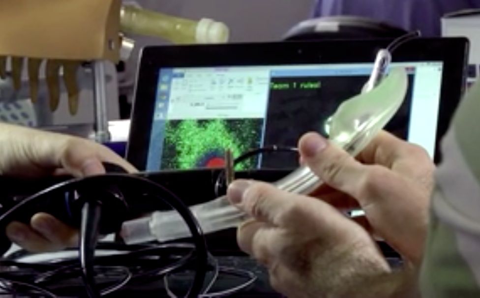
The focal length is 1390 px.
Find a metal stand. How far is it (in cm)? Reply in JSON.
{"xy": [100, 102], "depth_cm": 148.7}
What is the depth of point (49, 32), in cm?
132.6
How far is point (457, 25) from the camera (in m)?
1.314
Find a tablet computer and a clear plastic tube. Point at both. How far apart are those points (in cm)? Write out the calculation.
Tablet computer: at (276, 97), depth ≈ 118.8 cm
Clear plastic tube: at (300, 180), depth ≈ 88.8 cm
Gap across the image ≈ 6.5 cm
Depth gap = 118.8 − 88.8 = 30.0 cm
Straight-line distance = √(gap across the image² + depth gap²) = √(6.5² + 30.0²) = 30.7 cm
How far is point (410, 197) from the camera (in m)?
0.848
